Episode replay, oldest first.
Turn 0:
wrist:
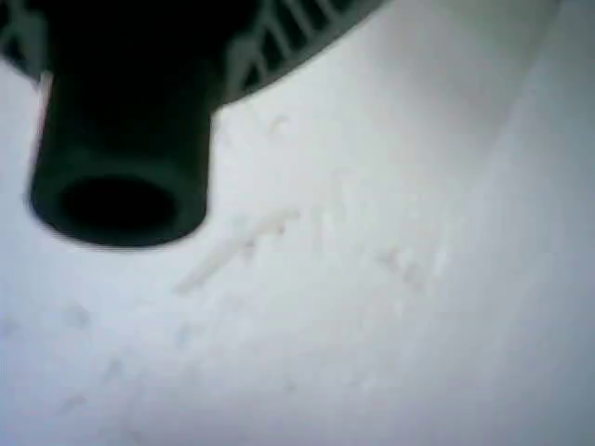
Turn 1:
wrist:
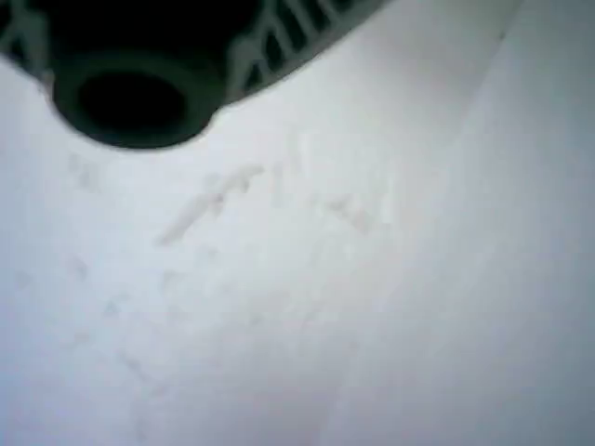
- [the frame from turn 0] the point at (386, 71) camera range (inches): 7.4
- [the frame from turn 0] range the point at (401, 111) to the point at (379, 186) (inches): 1.4
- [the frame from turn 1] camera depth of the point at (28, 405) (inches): 8.9
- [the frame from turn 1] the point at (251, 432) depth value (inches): 9.6
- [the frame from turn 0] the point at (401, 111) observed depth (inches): 7.6
